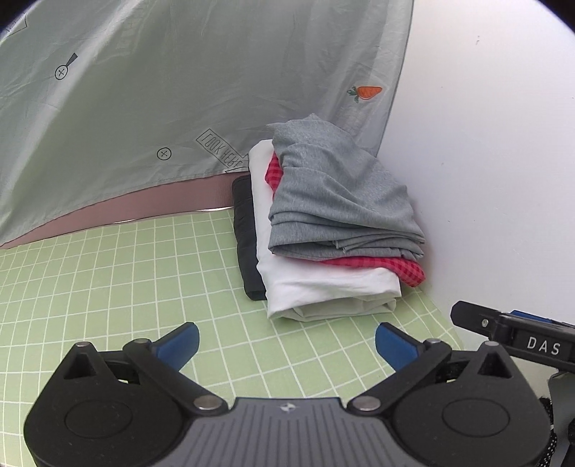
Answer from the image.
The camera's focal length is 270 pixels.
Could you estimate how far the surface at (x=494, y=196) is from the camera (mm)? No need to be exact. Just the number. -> 311
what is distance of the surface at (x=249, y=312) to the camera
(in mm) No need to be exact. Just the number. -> 363
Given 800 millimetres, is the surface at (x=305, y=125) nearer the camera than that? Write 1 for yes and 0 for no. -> 1
